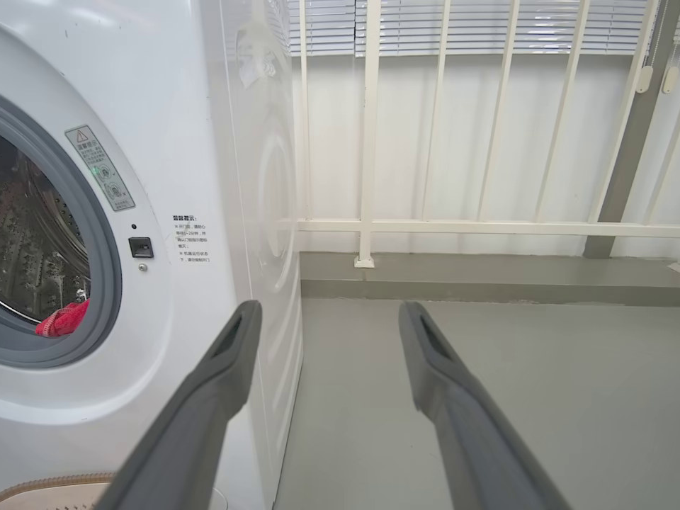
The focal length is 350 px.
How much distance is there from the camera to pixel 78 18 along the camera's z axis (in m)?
0.275

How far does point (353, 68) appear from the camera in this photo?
1272mm

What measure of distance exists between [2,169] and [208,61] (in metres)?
0.698

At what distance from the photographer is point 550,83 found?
1.269 metres

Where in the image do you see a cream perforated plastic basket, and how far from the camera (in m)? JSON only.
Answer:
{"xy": [47, 488], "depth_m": 0.440}

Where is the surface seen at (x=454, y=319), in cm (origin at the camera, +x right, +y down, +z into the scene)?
(39.2, 22.5, 119.6)

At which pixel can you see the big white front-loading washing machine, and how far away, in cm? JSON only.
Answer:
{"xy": [199, 141], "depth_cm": 30.6}

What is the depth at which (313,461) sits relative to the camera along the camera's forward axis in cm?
65.2

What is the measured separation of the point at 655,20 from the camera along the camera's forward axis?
1.179 metres

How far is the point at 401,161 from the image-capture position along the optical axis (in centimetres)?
137.4

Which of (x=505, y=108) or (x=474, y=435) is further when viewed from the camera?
(x=505, y=108)

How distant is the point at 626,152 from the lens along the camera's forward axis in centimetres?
130.8

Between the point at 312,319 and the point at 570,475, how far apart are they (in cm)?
79.7

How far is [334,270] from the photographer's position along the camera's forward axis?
1.395 m

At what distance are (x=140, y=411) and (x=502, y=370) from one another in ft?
2.856

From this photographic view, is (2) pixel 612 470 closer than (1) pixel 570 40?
Yes

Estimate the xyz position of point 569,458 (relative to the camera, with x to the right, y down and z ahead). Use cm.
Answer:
(44.9, 39.7, 66.0)

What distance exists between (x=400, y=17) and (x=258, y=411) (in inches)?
50.55

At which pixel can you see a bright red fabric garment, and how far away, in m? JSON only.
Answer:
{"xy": [63, 320], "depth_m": 0.444}
